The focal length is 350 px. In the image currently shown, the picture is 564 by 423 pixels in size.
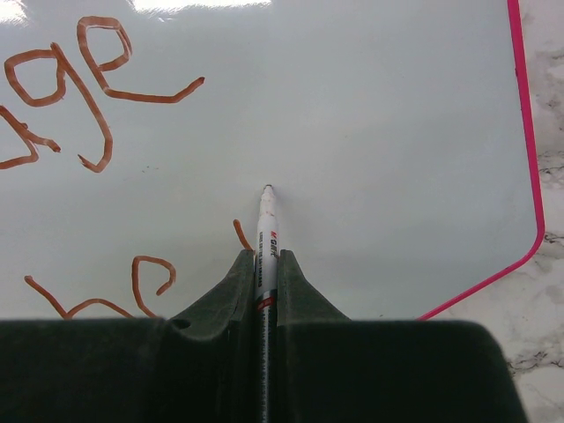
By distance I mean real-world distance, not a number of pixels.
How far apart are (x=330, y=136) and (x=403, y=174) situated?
5.1 centimetres

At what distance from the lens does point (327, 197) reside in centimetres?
19.2

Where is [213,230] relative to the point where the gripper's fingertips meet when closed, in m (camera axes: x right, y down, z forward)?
(-0.032, -0.011, 0.037)

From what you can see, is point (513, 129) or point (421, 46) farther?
point (513, 129)

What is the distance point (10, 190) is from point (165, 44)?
3.87 inches

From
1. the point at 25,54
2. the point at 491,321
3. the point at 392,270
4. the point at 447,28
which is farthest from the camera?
the point at 491,321

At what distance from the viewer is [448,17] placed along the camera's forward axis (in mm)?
165

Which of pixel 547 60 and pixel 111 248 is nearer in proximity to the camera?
pixel 111 248

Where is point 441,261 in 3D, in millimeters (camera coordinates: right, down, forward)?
(105, 32, 230)

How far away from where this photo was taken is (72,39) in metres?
0.138

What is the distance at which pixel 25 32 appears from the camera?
0.441ft

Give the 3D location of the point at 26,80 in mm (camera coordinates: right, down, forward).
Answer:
(-106, -55, 141)

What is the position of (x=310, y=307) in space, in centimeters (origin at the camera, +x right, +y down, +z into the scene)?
(0.6, 2.3, 8.5)

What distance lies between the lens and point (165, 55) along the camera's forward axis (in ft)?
0.484

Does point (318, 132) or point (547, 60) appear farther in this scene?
point (547, 60)

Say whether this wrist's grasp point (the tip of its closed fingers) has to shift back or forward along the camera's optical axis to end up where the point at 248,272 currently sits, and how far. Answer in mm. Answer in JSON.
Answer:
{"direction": "back", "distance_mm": 38}

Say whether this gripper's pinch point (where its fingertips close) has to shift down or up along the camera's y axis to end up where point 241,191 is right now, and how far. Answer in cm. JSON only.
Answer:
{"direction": "up", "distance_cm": 3.1}

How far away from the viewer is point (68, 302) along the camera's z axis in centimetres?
18.8

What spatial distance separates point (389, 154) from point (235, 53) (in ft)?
0.310

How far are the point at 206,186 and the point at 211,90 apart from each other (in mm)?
47

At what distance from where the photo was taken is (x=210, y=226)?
0.185 meters

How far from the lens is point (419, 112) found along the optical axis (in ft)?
0.593

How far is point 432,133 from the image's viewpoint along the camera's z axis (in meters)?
0.187

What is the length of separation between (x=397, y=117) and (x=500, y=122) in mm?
64

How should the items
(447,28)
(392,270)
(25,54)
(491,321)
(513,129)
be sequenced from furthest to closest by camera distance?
(491,321)
(392,270)
(513,129)
(447,28)
(25,54)

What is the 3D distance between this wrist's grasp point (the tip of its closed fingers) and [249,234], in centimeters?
4.5

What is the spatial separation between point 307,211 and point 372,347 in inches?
6.31
